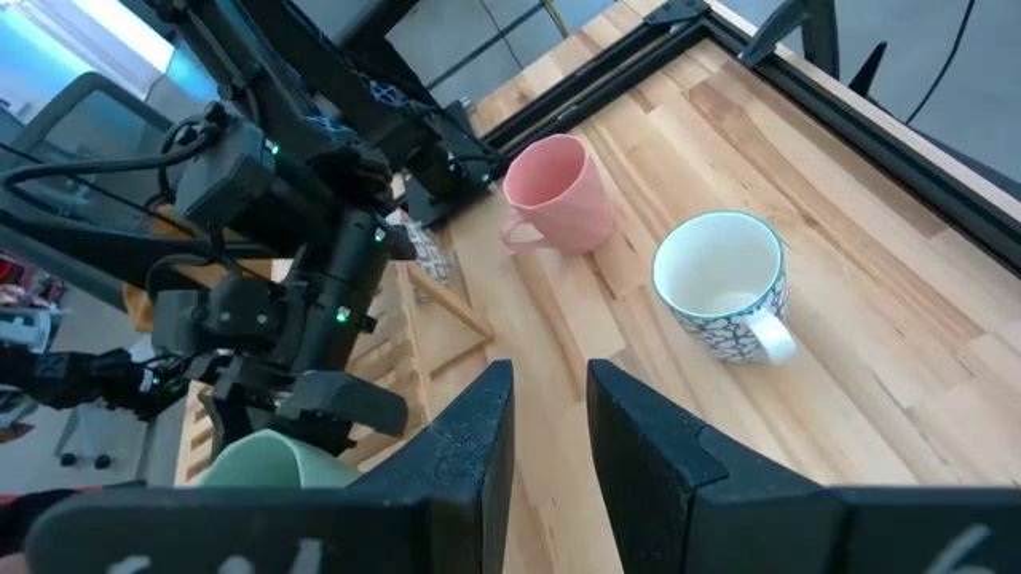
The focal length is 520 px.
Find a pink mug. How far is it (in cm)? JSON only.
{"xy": [571, 196], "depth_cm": 46.6}
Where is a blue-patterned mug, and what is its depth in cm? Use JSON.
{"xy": [718, 263], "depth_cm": 38.6}
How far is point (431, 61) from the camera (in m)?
2.791
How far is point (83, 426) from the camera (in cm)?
245.4
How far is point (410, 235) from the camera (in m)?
0.565
